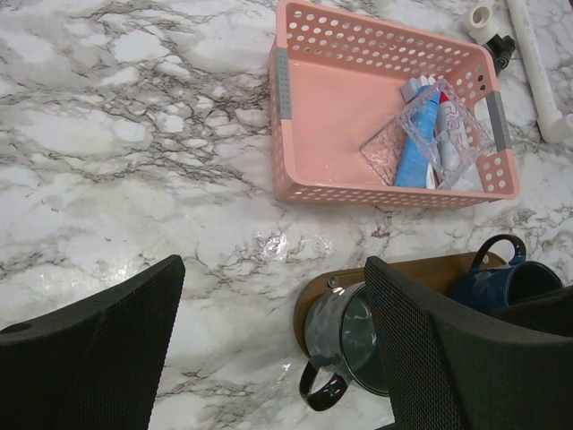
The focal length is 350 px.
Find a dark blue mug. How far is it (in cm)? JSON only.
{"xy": [486, 290], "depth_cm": 36.1}
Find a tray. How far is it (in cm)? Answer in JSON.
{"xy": [436, 273], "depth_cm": 41.5}
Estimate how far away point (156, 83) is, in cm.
38.6
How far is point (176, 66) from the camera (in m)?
0.40
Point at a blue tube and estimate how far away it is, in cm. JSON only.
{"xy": [413, 169], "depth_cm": 44.5}
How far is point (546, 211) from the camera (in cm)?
54.3
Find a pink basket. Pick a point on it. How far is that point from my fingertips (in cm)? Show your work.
Where the fingertips would meet: pixel (273, 263), depth: about 14.9 cm
Pink basket: pixel (341, 64), depth: about 46.4 cm
Ahead = object depth - fingertip depth = 46.4 - 14.9 = 31.5 cm
Right of the fingertips: about 7.6 cm
Down from the fingertips: about -22.4 cm
Distance = sqrt(ahead^2 + right^2 + down^2) = sqrt(31.5^2 + 7.6^2 + (-22.4)^2) = 39.4 cm
